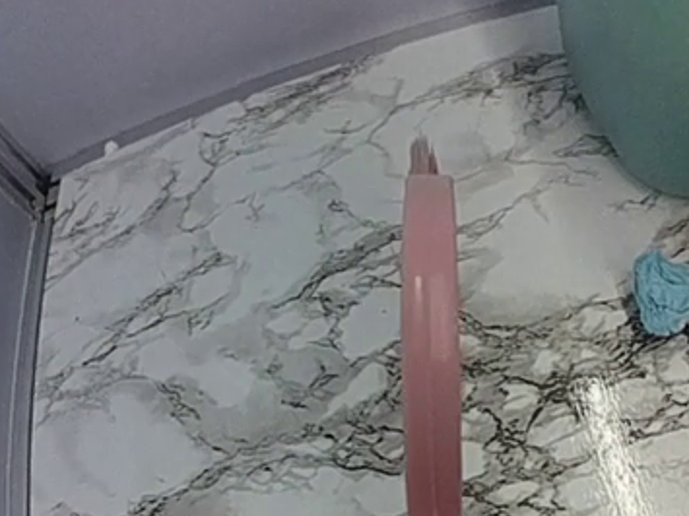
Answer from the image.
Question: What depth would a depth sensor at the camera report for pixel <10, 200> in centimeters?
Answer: I'd say 58.1 cm.

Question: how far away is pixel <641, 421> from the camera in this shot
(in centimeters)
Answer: The camera is 29.8 cm from pixel <641, 421>.

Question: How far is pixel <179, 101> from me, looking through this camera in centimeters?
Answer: That's 56.4 cm.

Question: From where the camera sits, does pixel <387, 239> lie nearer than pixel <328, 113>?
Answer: Yes

